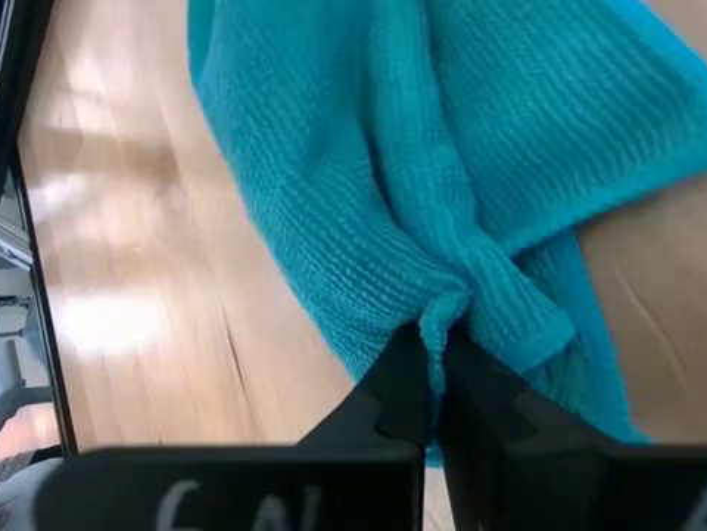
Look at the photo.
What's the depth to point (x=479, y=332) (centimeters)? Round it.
Depth: 10 cm.
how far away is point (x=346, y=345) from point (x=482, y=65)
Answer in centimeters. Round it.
Straight line: 8 cm.
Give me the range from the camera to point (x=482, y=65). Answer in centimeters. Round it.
It's about 12 cm away.
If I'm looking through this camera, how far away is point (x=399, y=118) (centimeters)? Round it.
13 cm or so.
